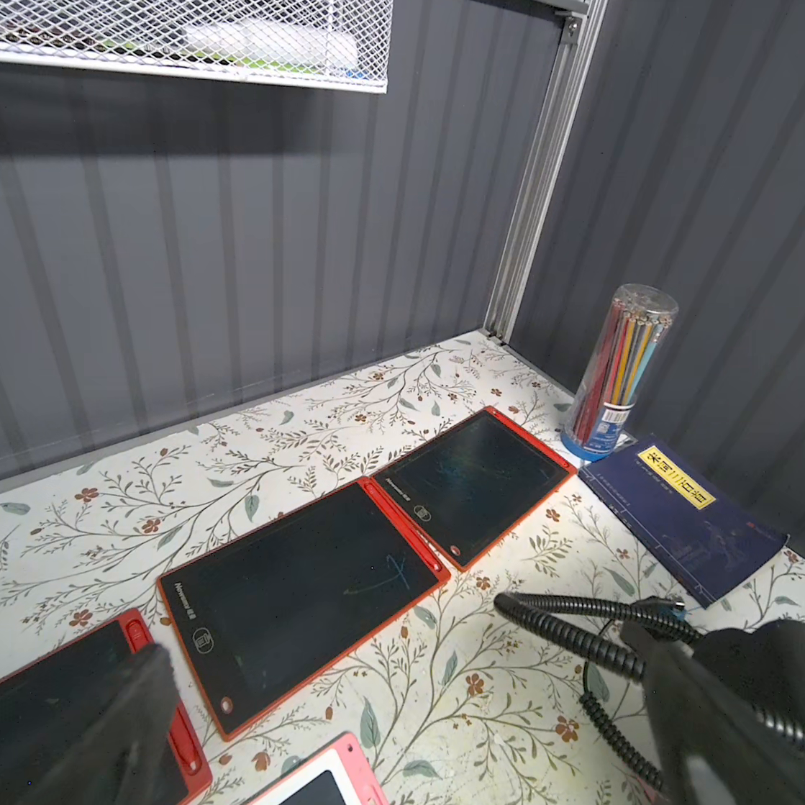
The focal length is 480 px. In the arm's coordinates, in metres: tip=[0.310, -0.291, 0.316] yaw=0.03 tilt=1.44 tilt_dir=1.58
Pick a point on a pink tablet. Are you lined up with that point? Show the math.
Pink tablet: pixel (327, 790)
Where the gripper would land if it went straight down: below the image
Gap right in the image ≈ -0.014 m
Gap up in the image ≈ 0.074 m
Image right, in the arm's axes = (cos(yaw), sin(yaw)) = (cos(0.03), sin(0.03)) = (1.000, 0.030)
Image up, in the arm's axes = (-sin(yaw), cos(yaw)) = (-0.030, 1.000)
Move = gap right × image right + gap up × image up = -0.014 × (1.000, 0.030) + 0.074 × (-0.030, 1.000) = (-0.016, 0.074) m
Target = tip + move = (0.310, -0.291) + (-0.016, 0.074) = (0.294, -0.217) m
Length of the move = √((-0.016)² + 0.074²) = 0.076 m
Lined up (within 0.02 m)? 0.076 ≥ 0.02, so no
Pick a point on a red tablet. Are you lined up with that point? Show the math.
Red tablet: pixel (279, 601)
Where the gripper would land if it went straight down: below the image
Gap right in the image ≈ -0.070 m
Gap up in the image ≈ 0.194 m
Image right, in the arm's axes = (cos(yaw), sin(yaw)) = (cos(0.03), sin(0.03)) = (1.000, 0.030)
Image up, in the arm's axes = (-sin(yaw), cos(yaw)) = (-0.030, 1.000)
Move = gap right × image right + gap up × image up = -0.070 × (1.000, 0.030) + 0.194 × (-0.030, 1.000) = (-0.076, 0.192) m
Target = tip + move = (0.310, -0.291) + (-0.076, 0.192) = (0.234, -0.099) m
Length of the move = √((-0.076)² + 0.192²) = 0.206 m
Lined up (within 0.02 m)? 0.206 ≥ 0.02, so no
